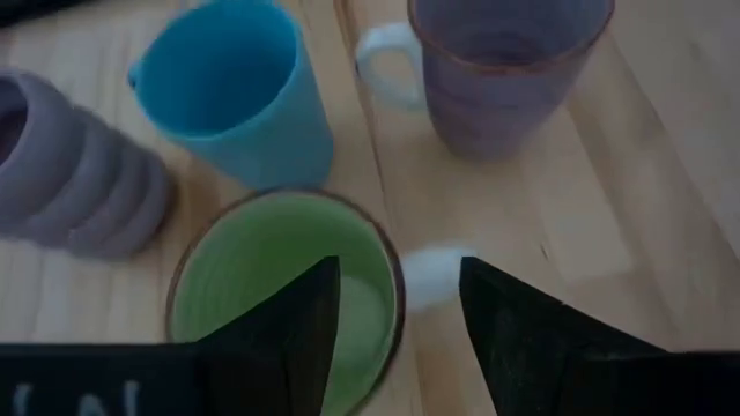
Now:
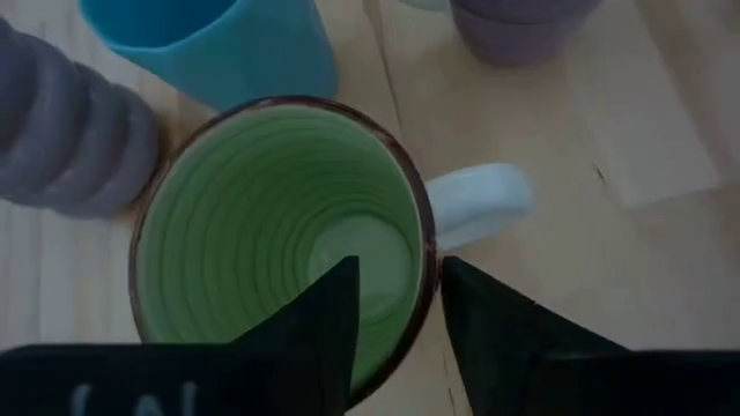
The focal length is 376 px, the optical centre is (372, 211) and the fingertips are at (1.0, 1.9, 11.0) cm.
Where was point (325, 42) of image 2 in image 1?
[327, 130]
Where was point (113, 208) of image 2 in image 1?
[122, 253]
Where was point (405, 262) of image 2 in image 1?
[381, 314]
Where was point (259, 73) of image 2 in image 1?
[275, 157]
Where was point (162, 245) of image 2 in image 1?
[193, 297]
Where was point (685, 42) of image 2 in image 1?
[608, 153]
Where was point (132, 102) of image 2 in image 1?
[151, 162]
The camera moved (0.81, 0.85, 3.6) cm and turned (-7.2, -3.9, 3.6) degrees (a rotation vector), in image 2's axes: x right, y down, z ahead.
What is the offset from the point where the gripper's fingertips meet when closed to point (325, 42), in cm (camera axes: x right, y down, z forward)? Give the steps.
In image 1: (327, 130)
Lens distortion: small
With the camera's turn undone = (327, 130) rotated by (7.2, 3.9, -3.6) degrees = (345, 82)
Parallax in y = 82 - 42 = 40 px
Pixels from centre = 82 - 211 = -129 px
Depth = (focal length * move down - pixels from centre * move ahead) / parallax = (376 * 0.85 - (-129) * 3.6) / 40 = (319.6 - (-464.4)) / 40 = 784 / 40 = 19.6 cm
Right of the camera = (x - centre x) * depth / focal length = (325 - 372) * 19.6 / 376 = -2.5 cm
Down from the camera = (y - centre y) * depth / focal length = (42 - 211) * 19.6 / 376 = -8.8 cm
From the fingertips = (right, down, depth) - fingertips = (-2.5, -8.8, 19.6) - (1.0, 1.9, 11.0) = (-3.5, -10.7, 8.6) cm
Between the fingers? no
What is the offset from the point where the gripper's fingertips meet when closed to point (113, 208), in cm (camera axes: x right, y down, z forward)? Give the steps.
In image 1: (122, 253)
Lens distortion: small
With the camera's turn undone = (122, 253) rotated by (7.2, 3.9, -3.6) degrees = (161, 219)
Parallax in x = 161 - 113 = 48 px
Pixels from centre = 161 - 372 = -211 px
Depth = (focal length * move right - pixels from centre * move ahead) / parallax = (376 * 0.81 - (-211) * 3.6) / 48 = (304.56 - (-759.6)) / 48 = 1064.16 / 48 = 22.2 cm
Right of the camera: about -15.5 cm
Down from the camera: about -0.2 cm
From the fingertips = (right, down, depth) - fingertips = (-15.5, -0.2, 22.2) - (1.0, 1.9, 11.0) = (-16.5, -2.1, 11.2) cm
Between the fingers? no
